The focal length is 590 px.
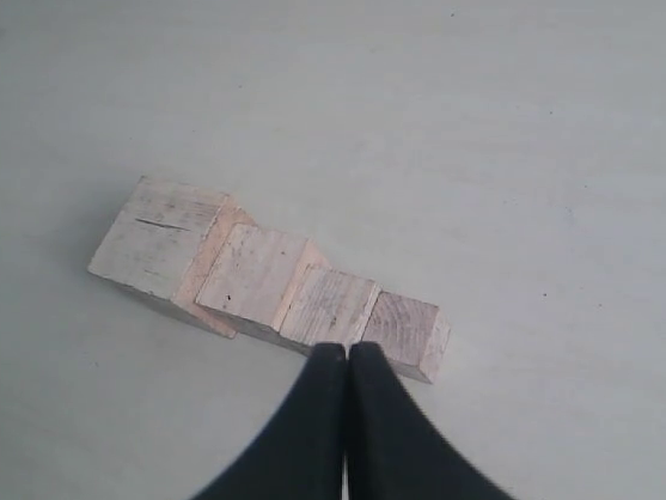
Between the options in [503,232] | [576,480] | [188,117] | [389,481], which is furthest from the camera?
[188,117]

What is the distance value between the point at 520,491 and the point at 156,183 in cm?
29.5

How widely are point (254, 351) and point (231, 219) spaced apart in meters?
0.095

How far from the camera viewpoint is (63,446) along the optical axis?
43.8 cm

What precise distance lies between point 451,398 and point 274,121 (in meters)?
0.276

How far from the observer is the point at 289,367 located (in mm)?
401

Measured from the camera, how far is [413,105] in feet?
1.524

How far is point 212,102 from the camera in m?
0.541

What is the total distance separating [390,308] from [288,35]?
0.313m

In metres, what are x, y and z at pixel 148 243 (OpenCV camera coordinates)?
(-0.118, -0.004, 0.383)

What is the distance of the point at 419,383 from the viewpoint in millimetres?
374

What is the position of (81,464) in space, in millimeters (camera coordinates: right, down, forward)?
(-175, 149, 427)

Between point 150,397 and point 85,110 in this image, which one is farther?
point 85,110

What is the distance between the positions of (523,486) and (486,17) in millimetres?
353

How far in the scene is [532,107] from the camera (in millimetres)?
429

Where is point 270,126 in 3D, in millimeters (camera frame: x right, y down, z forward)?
(-54, -107, 505)

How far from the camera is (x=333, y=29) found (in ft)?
1.744

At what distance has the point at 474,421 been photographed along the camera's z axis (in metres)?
0.355

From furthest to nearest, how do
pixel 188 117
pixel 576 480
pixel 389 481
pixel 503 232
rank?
pixel 188 117, pixel 503 232, pixel 576 480, pixel 389 481

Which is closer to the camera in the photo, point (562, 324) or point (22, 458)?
point (562, 324)

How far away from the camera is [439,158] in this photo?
43.5 centimetres

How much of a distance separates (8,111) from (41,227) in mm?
178
